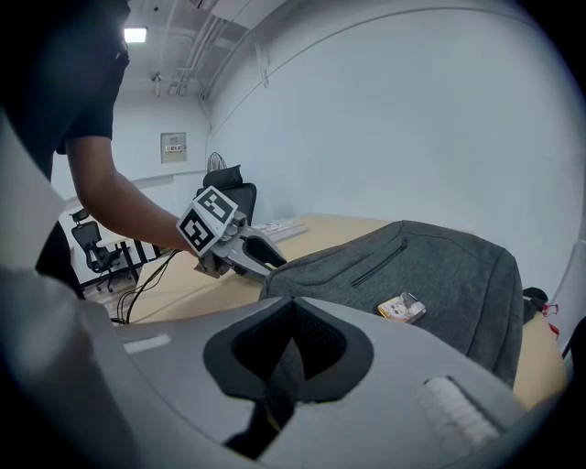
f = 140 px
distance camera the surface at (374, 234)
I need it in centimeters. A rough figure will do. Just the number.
30
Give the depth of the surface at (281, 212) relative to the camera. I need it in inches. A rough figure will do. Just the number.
50
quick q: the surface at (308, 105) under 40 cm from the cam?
nope
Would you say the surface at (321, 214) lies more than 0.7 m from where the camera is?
yep
